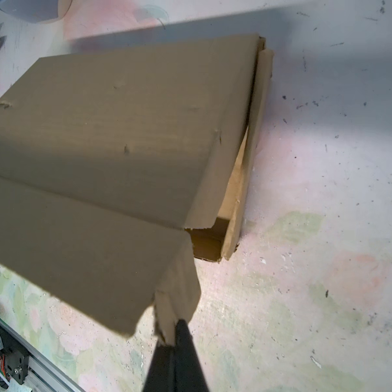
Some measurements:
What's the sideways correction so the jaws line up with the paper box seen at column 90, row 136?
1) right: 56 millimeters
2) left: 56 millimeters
2
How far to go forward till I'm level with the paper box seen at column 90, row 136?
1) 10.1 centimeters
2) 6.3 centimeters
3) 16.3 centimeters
1
